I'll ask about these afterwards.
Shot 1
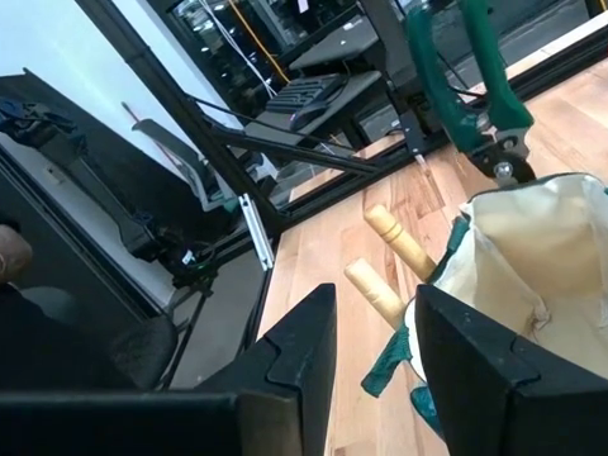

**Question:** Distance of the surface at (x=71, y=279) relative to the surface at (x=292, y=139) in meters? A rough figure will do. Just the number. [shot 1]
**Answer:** 2.18

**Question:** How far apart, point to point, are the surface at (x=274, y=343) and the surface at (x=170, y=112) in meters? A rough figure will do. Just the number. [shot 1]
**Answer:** 0.71

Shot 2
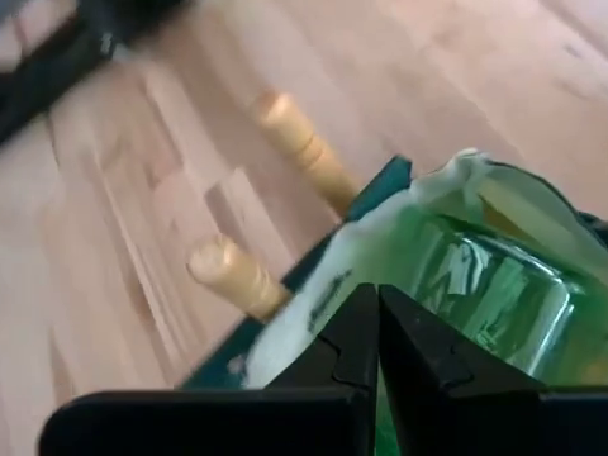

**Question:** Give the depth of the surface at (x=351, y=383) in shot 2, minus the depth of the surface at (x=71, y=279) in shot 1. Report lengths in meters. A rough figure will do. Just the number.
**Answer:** -2.62

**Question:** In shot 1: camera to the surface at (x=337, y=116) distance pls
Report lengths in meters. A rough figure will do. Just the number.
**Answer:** 1.10

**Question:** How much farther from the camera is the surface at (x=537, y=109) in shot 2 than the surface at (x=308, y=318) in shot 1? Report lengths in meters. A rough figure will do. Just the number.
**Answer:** 0.20

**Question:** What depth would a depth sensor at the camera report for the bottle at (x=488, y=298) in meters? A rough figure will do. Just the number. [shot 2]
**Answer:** 0.14

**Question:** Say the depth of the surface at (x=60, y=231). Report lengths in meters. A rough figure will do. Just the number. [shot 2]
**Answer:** 0.44

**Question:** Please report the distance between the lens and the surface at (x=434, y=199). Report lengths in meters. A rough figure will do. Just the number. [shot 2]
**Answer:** 0.15

